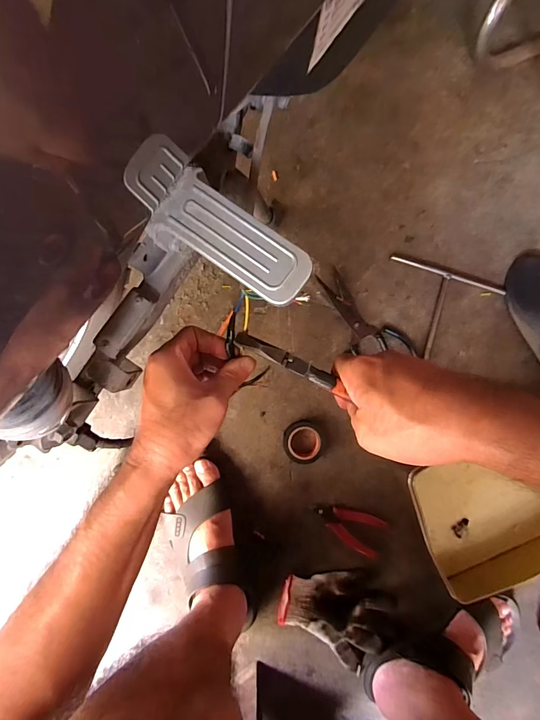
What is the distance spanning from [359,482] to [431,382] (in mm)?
395

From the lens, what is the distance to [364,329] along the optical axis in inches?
22.68

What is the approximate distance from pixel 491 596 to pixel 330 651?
0.849 feet

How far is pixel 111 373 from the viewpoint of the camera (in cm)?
29.5

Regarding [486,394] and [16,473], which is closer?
[486,394]

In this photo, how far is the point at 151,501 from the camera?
0.912 feet

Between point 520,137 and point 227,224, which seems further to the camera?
point 520,137

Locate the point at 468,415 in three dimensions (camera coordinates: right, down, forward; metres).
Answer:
(0.111, 0.031, 0.205)

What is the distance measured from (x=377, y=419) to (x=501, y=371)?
1.564 feet

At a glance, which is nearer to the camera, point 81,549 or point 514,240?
point 81,549

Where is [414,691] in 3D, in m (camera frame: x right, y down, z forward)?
(0.193, 0.444, 0.494)

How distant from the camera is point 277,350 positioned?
302 mm

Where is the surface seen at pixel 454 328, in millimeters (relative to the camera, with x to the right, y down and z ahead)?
(298, -51, 593)

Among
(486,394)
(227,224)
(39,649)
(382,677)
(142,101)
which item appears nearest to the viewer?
(486,394)

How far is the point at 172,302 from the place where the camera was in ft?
1.841

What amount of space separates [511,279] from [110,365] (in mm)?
613

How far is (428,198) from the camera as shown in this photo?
0.592 meters

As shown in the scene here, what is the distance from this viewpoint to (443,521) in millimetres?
588

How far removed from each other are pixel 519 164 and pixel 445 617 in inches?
29.69

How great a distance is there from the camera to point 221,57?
15.20 inches

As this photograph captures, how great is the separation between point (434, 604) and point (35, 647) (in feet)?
1.957

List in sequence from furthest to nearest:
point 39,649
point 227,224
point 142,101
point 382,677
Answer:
point 382,677 → point 142,101 → point 39,649 → point 227,224

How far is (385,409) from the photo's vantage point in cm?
23.3
